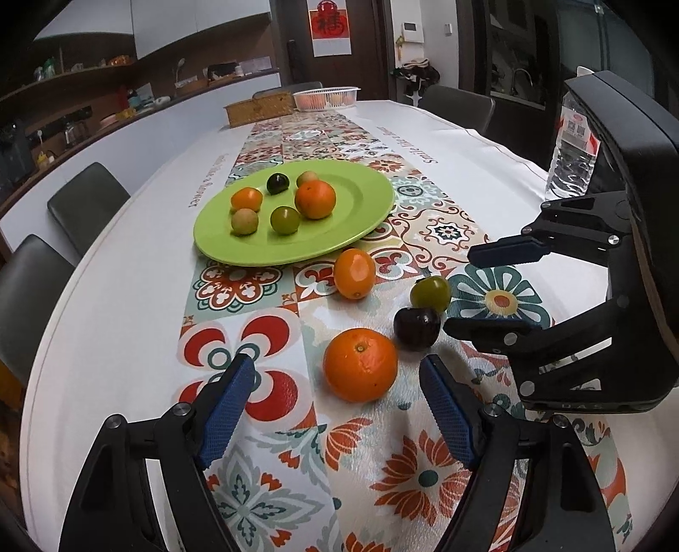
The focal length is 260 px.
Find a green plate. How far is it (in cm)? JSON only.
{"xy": [364, 192], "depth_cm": 27.2}
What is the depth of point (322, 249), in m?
0.20
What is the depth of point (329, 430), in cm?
12.8
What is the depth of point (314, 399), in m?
0.14
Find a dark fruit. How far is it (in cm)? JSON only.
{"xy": [416, 326], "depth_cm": 14.4}
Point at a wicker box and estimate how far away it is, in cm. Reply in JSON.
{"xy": [279, 104], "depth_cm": 78.6}
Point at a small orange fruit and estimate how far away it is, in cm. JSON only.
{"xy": [359, 361], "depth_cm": 12.1}
